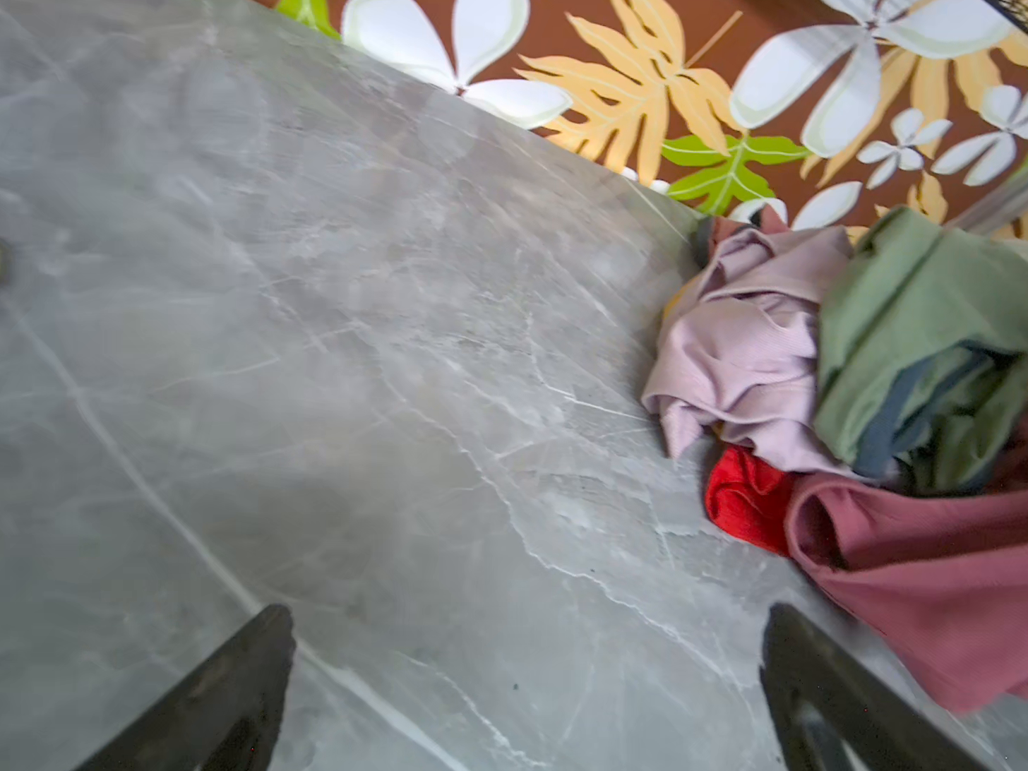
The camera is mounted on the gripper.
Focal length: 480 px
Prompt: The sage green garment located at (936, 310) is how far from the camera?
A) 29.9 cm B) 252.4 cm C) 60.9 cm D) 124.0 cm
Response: A)

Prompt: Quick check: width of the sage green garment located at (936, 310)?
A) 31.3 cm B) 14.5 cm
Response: B)

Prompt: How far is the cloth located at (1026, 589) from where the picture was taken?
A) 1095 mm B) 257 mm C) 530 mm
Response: B)

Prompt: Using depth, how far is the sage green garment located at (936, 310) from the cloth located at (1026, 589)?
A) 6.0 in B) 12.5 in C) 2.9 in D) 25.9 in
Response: A)

